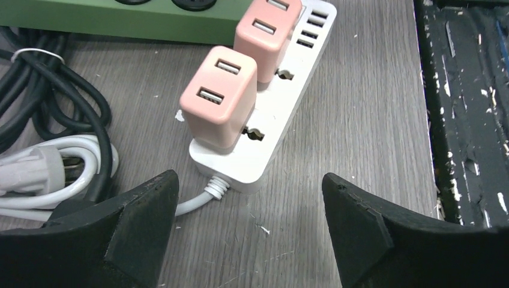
If a scanner read the photo column by column starting from the right, which would it reach first: the green power strip at (154,20) or the white power strip at (239,166)?
the white power strip
If this image were a map with north pointing down, which of the pink plug at (266,26) or the white power strip at (239,166) would lie further north?
the white power strip
If the two were slid sideways, each keeping its distance from the camera, until they overlapped in the picture, which of the pink plug at (266,26) or the green power strip at (154,20) would be partly hidden?
the green power strip
If this photo were flipped horizontally, would the green power strip at (154,20) appear on the right or left side of the gripper?
right
Under the rule 'ignore the pink plug at (266,26) unless it is the nearer of it and the green power strip at (154,20) to the lens', is the pink plug at (266,26) ignored?
no
